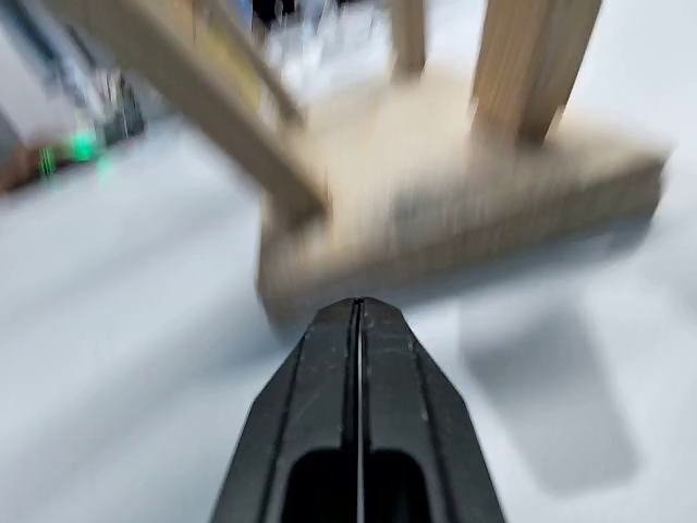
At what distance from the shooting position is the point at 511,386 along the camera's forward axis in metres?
0.09

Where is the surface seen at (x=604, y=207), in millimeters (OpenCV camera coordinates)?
(90, -28, 120)

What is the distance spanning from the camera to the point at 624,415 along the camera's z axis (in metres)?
0.08

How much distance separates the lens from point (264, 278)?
5.25 inches

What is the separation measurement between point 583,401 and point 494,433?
0.03 meters

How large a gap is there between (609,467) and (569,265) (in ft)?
0.21

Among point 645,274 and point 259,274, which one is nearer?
point 645,274

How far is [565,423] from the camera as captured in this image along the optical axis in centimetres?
8.4

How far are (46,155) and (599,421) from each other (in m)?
0.78

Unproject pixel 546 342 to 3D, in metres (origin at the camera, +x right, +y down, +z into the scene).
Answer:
(0.057, 0.017, 0.099)

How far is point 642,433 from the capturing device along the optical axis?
79 mm

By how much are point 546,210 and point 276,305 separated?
0.11 meters

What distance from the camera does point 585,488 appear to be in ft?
0.24

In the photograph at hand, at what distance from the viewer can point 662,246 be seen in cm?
10.8

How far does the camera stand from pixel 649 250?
109mm

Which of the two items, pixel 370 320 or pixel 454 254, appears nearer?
pixel 370 320

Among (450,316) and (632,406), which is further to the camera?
(450,316)

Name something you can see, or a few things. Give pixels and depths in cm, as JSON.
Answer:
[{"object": "seat board", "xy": [457, 219], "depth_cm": 12.1}]
